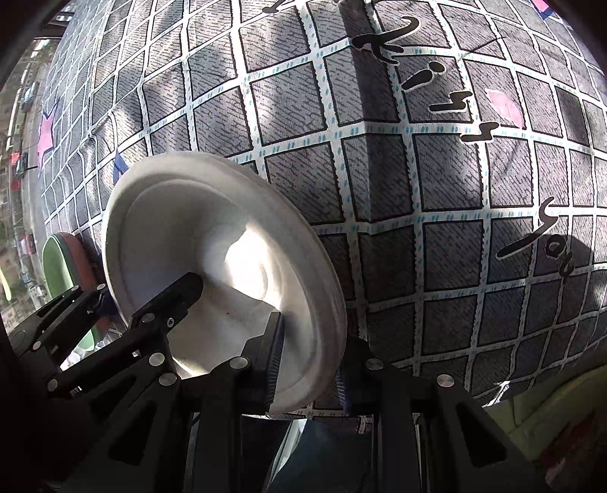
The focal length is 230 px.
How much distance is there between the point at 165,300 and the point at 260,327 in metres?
0.058

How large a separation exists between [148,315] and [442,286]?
155 mm

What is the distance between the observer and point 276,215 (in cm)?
7.2

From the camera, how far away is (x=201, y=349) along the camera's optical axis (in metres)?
0.133

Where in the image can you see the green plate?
(56, 269)

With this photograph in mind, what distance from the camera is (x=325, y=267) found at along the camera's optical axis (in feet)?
0.252

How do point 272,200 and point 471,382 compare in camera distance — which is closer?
point 272,200

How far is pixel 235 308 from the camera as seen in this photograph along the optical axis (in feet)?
0.455

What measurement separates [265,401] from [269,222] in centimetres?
5.6

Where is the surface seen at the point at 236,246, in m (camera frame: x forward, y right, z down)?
(0.132, -0.041, -0.007)

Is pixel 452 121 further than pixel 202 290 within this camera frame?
No

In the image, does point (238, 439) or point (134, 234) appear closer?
point (238, 439)

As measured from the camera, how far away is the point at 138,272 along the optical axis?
4.89 inches

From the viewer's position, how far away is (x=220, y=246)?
0.435 feet

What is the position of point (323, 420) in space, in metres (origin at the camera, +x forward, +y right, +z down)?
(0.165, 0.014, 0.141)

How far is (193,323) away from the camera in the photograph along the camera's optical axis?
138 mm

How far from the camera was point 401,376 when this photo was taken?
0.067m

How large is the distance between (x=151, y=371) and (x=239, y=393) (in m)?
0.033
